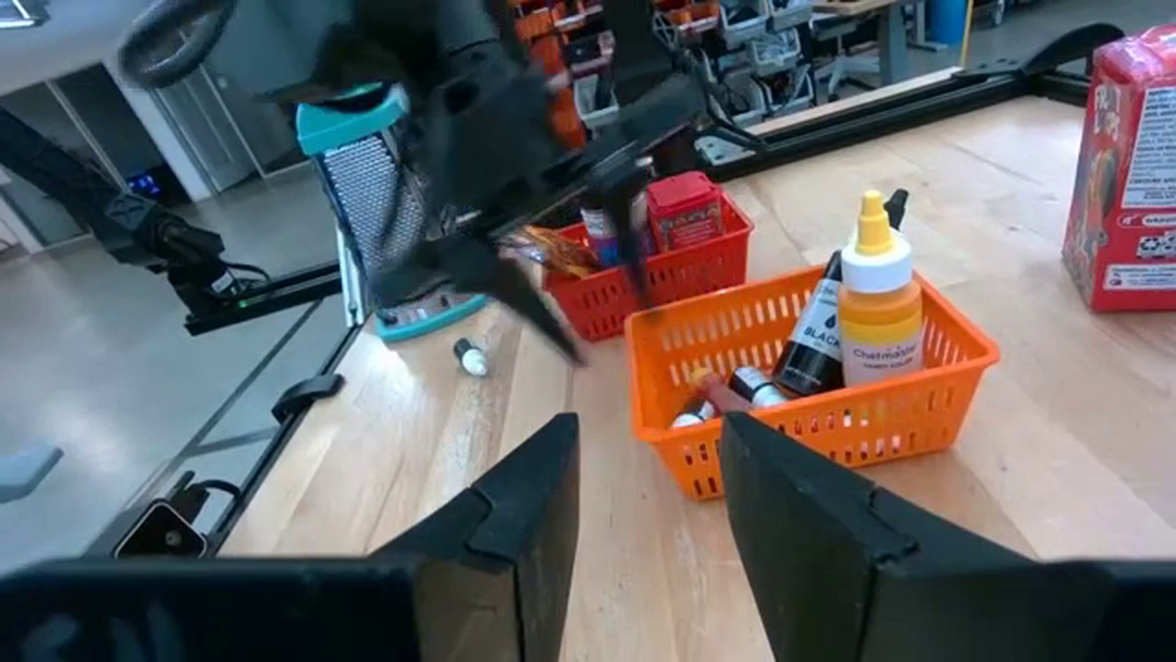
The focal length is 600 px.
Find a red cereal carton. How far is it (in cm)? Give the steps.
Position in the image: (1121, 230)
Edges: (1119, 43), (1119, 309)
Apparent size = 309 - 43 = 266 px
Real size ≈ 13.4 cm
Distance = focal length * real size / apparent size = 600 * 13.4 / 266 = 30.2 cm
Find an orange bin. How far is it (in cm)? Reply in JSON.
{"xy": [884, 422], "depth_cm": 25.6}
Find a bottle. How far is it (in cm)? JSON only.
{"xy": [879, 296], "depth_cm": 24.9}
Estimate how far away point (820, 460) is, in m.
0.083
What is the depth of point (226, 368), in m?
2.921
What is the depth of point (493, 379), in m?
0.448
